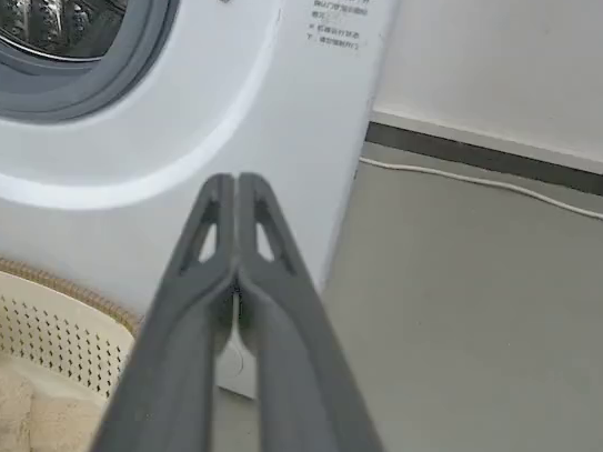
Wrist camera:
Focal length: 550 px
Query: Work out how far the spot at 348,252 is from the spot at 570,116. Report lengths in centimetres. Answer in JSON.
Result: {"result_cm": 40.9}
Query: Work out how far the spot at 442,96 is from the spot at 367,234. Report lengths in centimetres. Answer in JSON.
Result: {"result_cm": 26.7}
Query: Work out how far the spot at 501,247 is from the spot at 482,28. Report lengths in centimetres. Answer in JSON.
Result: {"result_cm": 32.7}
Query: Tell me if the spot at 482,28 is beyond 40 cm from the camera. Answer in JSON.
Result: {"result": true}
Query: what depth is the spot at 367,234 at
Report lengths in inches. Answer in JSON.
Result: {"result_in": 33.4}
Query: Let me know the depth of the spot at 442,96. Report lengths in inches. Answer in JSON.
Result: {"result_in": 35.7}
